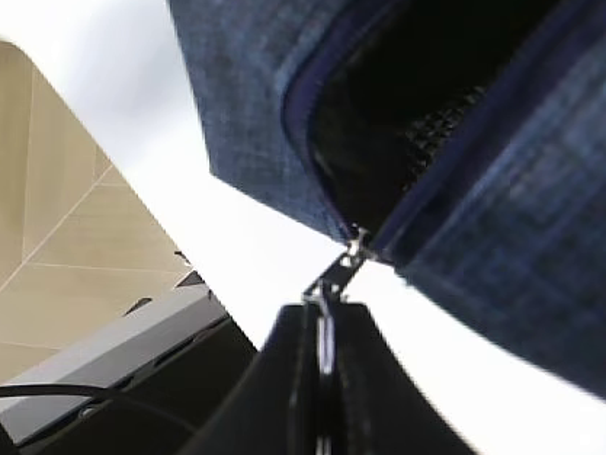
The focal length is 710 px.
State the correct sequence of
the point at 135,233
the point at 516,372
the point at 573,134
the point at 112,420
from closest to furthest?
the point at 573,134
the point at 516,372
the point at 112,420
the point at 135,233

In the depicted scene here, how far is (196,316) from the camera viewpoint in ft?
3.325

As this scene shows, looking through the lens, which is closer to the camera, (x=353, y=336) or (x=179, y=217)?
(x=353, y=336)

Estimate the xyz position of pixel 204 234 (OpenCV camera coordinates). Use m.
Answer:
(-0.043, 0.003, 0.315)

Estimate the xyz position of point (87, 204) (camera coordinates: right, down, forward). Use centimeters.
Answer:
(-40.4, -4.4, 135.8)

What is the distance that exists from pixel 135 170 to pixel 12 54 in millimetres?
1253

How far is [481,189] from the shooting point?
0.329 ft

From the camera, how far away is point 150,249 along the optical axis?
1.296 m

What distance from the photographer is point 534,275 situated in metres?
0.102

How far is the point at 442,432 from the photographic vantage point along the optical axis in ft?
0.262

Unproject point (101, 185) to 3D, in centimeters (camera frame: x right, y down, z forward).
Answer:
(-37.6, -7.9, 134.4)

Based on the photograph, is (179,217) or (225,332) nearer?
(179,217)

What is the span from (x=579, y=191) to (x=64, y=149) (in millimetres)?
1386

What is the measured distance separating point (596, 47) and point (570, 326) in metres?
0.040

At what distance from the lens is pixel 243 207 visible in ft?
1.008

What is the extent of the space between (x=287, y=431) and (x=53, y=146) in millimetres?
1409

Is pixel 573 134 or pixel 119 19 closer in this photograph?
pixel 573 134

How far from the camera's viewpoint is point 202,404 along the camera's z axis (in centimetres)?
79.8

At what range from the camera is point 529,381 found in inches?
10.26

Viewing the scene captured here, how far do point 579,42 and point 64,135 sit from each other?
1.389 m

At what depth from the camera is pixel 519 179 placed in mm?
97

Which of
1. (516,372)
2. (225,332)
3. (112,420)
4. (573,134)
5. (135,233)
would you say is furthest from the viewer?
(135,233)

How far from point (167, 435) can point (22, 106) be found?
933mm
